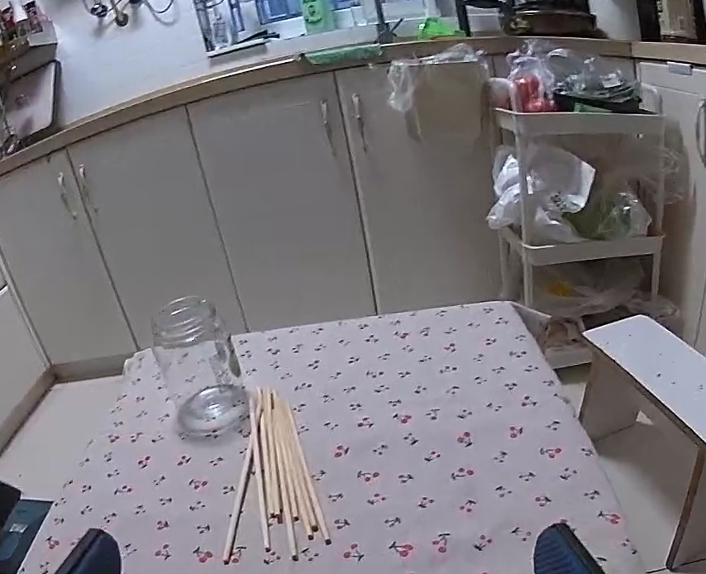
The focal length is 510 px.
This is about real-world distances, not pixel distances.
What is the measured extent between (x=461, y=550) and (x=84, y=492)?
1.197 ft

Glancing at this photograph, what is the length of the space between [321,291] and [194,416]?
34.54 inches

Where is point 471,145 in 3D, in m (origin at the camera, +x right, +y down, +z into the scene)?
(0.263, -0.323, 1.094)

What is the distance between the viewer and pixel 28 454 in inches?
46.81

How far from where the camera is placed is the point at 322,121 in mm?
1183

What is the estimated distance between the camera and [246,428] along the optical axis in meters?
0.491

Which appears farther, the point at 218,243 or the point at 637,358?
the point at 218,243

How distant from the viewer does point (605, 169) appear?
3.246 feet

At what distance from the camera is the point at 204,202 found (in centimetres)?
128.0

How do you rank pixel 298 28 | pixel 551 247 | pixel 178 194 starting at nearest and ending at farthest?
pixel 551 247 → pixel 178 194 → pixel 298 28

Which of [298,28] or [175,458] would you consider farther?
[298,28]

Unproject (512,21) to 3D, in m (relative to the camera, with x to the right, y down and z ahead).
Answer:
(0.397, -0.684, 1.115)

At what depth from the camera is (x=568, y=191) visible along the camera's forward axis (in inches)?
37.71

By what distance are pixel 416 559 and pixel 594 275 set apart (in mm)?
1002

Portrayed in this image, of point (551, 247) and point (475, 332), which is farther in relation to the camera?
point (551, 247)

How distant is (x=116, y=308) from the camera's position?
1420 millimetres

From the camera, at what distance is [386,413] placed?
479 mm

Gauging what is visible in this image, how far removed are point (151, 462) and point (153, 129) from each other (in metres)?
0.993

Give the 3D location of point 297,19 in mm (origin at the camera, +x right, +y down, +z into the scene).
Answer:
(-180, -963, 1624)

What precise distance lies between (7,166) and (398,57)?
111.3cm

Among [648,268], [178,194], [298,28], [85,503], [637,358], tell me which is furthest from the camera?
[298,28]

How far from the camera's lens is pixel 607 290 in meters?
1.109

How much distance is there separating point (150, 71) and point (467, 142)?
3.923 feet
